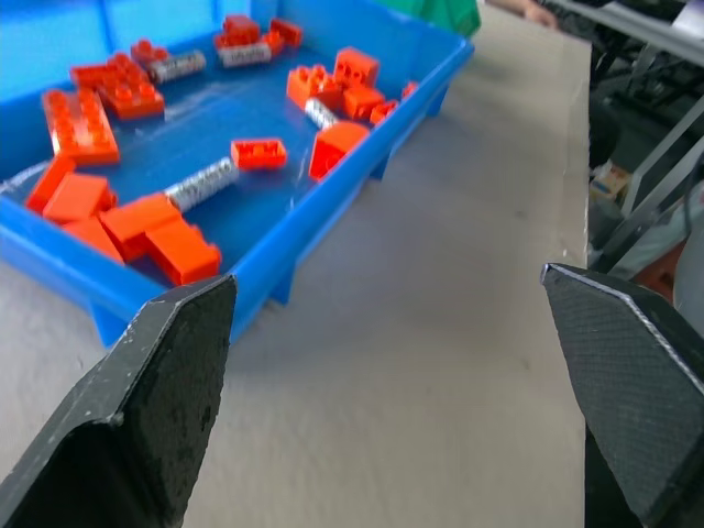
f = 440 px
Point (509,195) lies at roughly 35 centimeters from the camera.
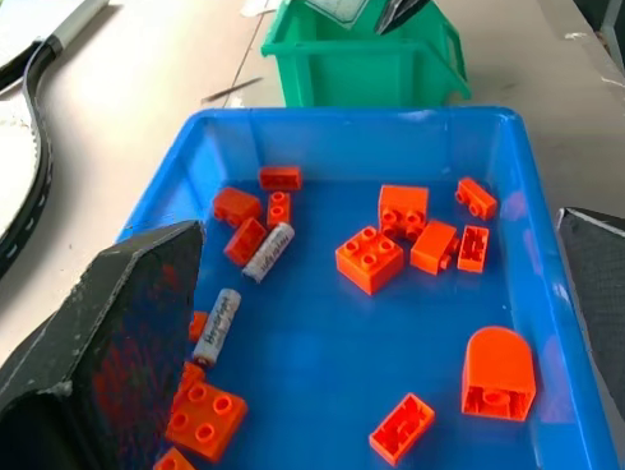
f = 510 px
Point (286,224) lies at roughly 33 centimeters from the camera.
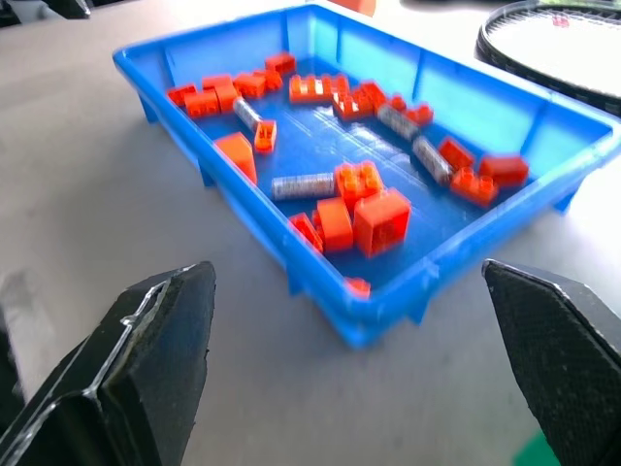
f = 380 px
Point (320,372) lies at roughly 19 centimeters from the camera.
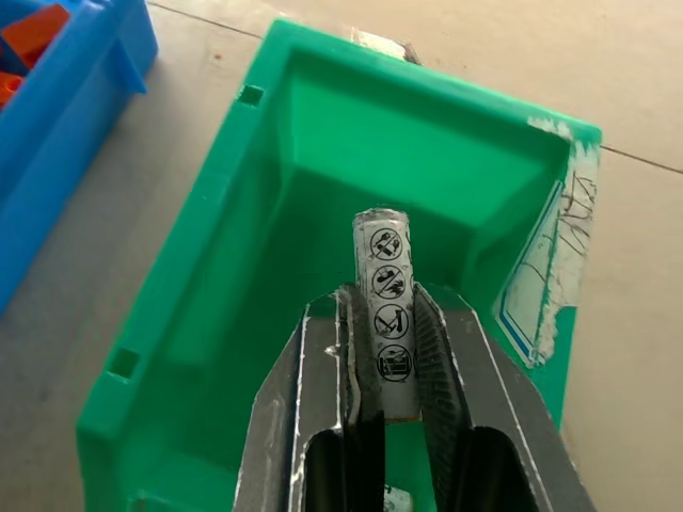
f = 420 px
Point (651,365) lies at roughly 19 centimeters from the camera.
